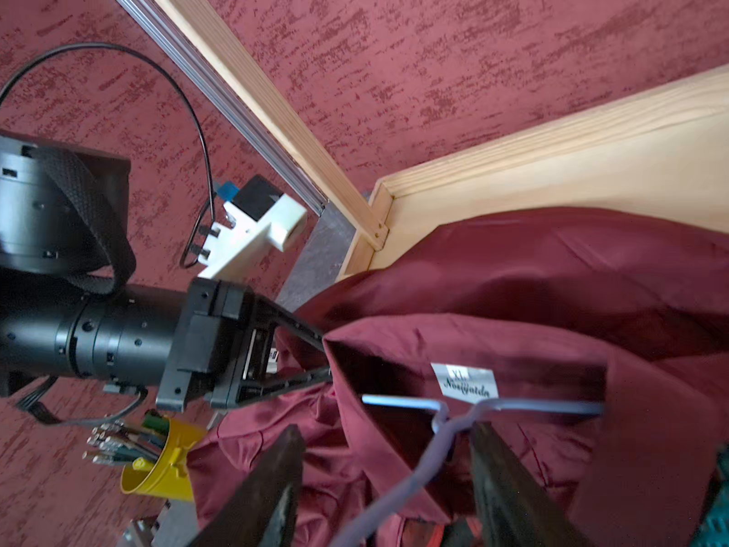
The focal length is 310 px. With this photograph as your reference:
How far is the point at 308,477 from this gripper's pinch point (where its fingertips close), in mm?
160

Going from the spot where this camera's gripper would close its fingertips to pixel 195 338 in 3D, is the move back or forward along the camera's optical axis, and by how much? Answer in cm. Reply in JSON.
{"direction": "forward", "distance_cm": 7.1}

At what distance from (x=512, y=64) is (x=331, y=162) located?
291 millimetres

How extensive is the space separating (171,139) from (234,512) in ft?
2.394

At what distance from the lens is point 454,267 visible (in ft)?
0.786

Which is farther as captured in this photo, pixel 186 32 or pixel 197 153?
pixel 197 153

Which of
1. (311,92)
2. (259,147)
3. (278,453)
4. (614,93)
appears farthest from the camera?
(259,147)

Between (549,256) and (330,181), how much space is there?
1.146ft

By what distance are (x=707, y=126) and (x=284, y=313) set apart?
0.501 m

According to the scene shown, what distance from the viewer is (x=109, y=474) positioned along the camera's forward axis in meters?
0.567

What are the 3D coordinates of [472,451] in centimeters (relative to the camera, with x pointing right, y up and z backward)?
(3.3, -5.0, -9.1)

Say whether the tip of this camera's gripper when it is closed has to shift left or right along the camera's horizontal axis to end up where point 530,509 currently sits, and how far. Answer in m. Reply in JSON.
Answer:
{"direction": "right", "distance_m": 0.029}

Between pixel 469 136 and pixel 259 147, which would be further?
pixel 259 147

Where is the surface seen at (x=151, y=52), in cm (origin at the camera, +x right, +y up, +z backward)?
(-40.5, 39.6, -60.6)

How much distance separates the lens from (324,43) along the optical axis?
1.655ft

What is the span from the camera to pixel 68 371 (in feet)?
0.594

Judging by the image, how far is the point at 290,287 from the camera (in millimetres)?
701

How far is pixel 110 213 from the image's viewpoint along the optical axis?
0.579 ft

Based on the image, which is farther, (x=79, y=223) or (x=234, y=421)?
(x=234, y=421)

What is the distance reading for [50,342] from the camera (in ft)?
0.572

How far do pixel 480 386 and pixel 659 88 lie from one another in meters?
0.428

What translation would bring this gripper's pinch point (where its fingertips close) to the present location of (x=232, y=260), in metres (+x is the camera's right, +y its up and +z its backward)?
(-0.094, 0.057, -0.116)

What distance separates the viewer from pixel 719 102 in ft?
1.046

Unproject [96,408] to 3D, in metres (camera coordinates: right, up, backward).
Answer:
(-0.452, -0.213, -0.553)

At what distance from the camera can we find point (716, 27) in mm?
304

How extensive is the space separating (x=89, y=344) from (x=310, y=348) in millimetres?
127

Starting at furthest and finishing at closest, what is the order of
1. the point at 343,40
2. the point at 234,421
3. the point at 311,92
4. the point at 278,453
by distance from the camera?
the point at 311,92, the point at 343,40, the point at 234,421, the point at 278,453
